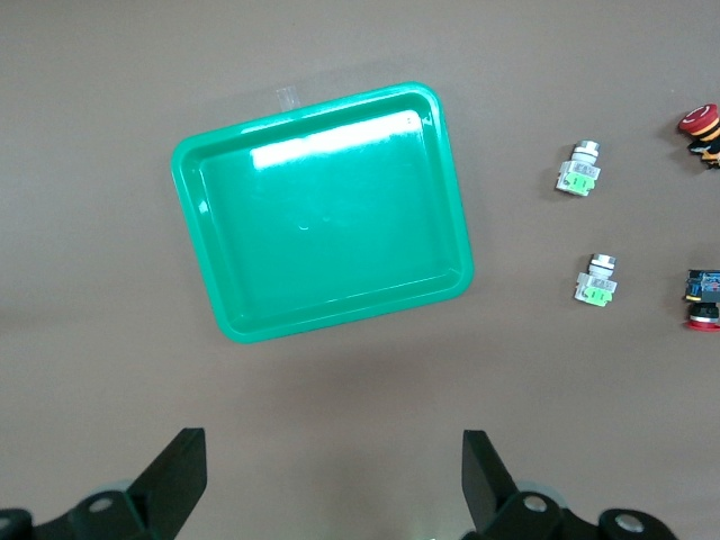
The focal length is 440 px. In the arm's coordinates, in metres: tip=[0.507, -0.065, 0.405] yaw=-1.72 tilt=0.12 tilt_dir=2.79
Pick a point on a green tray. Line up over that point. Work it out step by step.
Green tray: pixel (323, 208)
Going straight down, the gripper lands at: (363, 259)
Offset right in the image ≈ -0.049 m
Offset up in the image ≈ 0.065 m
Image right, in the arm's axes = (cos(yaw), sin(yaw)) = (cos(-1.72), sin(-1.72)) = (-0.149, -0.989)
Image up, in the arm's axes = (-sin(yaw), cos(yaw)) = (0.989, -0.149)
Move = offset right × image right + offset up × image up = -0.049 × (-0.149, -0.989) + 0.065 × (0.989, -0.149) = (0.072, 0.039) m
New position = tip + move = (0.507, -0.065) + (0.072, 0.039) = (0.579, -0.026) m
Distance to move = √(0.072² + 0.039²) = 0.082 m
Already lined up (within 0.02 m)? 0.082 ≥ 0.02, so no
